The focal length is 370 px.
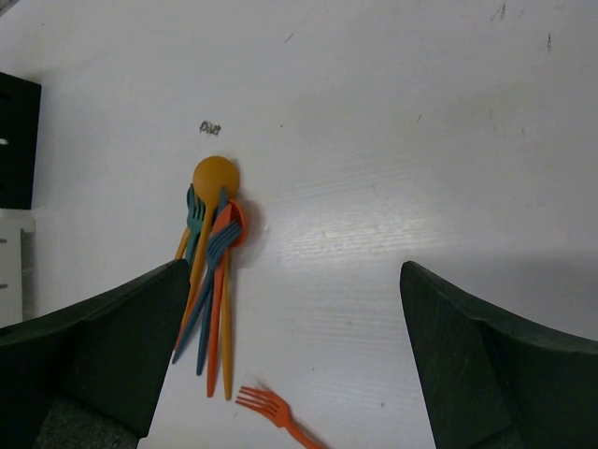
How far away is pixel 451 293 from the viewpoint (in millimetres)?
105

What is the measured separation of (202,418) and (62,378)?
13.02 inches

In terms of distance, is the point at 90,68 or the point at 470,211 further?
the point at 90,68

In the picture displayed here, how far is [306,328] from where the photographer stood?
0.992 feet

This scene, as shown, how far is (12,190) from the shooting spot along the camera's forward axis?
20.45 inches

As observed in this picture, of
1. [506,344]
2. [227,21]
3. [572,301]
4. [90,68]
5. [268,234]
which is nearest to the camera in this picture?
[506,344]

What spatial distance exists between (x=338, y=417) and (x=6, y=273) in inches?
19.40

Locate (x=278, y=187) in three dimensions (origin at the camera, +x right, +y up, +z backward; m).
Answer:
(-0.025, 0.030, -0.320)

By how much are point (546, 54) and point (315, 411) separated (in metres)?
0.301

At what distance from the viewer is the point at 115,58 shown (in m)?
0.449

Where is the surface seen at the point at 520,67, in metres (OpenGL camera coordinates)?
(0.136, 0.098, -0.231)

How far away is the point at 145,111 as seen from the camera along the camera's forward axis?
417mm

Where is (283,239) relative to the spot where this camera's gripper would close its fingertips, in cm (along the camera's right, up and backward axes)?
(-1.5, 0.4, -16.7)

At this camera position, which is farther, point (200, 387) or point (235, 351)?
point (200, 387)

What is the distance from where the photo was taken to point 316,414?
0.295 meters

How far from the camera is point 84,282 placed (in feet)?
1.531

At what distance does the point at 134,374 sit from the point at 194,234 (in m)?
0.256

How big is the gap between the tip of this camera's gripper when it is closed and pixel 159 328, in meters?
0.054

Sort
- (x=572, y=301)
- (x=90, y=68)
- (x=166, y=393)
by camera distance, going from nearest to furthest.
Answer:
(x=572, y=301), (x=166, y=393), (x=90, y=68)

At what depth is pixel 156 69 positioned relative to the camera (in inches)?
16.12

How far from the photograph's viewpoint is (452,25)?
25.2 centimetres

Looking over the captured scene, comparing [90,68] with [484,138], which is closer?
[484,138]

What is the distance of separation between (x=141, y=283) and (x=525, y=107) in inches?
9.43

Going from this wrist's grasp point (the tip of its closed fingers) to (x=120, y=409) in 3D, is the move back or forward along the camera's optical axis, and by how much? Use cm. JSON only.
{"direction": "back", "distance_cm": 5.3}

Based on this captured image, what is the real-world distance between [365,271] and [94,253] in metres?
0.360

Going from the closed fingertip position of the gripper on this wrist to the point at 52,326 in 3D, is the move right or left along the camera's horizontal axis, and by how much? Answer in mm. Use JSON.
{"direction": "left", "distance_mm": 50}

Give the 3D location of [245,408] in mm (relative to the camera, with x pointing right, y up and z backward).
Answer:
(-56, -169, -331)
